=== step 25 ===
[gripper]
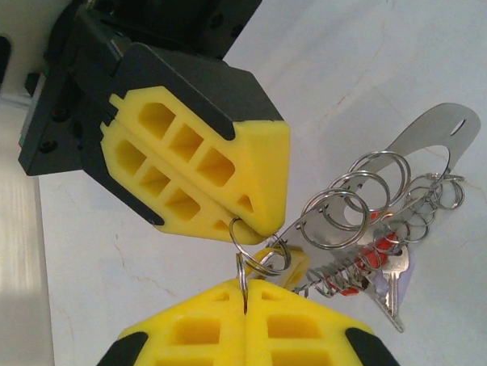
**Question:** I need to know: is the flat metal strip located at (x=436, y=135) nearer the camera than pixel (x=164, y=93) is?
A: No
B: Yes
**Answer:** A

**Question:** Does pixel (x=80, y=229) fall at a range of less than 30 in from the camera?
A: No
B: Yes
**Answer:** B

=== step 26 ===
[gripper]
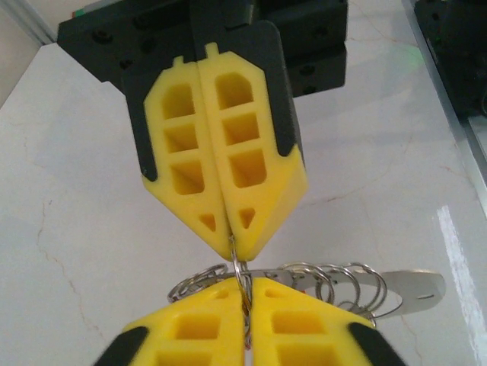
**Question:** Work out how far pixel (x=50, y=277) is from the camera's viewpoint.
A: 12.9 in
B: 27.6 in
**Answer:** A

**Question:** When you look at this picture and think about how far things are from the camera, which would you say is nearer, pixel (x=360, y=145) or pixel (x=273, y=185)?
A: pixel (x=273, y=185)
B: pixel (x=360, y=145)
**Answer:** A

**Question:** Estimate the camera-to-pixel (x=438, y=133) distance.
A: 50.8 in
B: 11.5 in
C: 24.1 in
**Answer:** B

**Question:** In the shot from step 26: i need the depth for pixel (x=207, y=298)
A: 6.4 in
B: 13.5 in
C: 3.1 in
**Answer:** C

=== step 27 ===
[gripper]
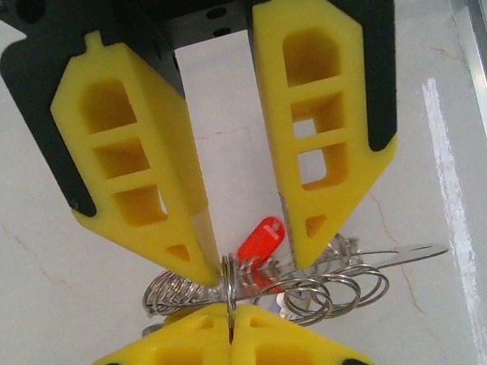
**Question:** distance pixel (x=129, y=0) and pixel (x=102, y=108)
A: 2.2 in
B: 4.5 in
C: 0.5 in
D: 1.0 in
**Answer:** D

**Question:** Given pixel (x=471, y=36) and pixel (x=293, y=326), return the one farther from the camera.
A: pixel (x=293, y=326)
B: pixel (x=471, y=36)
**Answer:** B

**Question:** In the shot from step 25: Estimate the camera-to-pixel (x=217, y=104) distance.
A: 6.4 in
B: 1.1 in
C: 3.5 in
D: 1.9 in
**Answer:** C

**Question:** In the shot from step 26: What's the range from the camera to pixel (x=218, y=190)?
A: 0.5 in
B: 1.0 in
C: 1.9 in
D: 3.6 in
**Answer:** D

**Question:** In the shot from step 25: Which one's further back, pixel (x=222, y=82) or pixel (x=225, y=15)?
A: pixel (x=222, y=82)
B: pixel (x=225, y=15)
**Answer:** B

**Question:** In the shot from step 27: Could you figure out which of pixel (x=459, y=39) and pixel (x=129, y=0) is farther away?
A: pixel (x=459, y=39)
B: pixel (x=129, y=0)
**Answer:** A

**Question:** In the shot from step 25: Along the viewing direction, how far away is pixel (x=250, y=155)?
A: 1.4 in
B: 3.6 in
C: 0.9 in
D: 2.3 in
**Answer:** B

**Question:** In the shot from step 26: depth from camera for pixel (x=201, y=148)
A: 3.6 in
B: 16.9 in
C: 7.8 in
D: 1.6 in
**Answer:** A

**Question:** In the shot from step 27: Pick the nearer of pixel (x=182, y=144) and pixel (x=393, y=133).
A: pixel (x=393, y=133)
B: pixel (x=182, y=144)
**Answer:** A

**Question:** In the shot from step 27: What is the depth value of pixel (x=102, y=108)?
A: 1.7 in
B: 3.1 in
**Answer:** B

